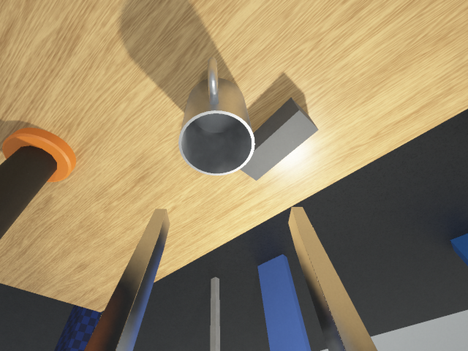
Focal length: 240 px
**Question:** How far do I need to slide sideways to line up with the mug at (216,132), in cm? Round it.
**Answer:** I need to move sideways to line up with the mug at (216,132), and the move is 2 centimetres to the left.

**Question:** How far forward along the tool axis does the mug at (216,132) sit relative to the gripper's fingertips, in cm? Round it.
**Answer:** Only counting the approach direction, the mug at (216,132) is forward of the fingertip plane by 23 centimetres.

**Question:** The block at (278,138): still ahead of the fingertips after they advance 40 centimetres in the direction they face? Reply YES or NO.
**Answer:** NO

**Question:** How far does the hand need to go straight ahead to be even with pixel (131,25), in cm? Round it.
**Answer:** Only counting the approach direction, pixel (131,25) is forward of the fingertip plane by 23 centimetres.

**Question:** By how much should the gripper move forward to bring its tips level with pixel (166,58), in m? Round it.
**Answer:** To be level with pixel (166,58), the gripper must still advance 0.23 metres.

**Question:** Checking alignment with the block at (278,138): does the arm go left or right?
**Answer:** The block at (278,138) is positioned to the gripper's right.

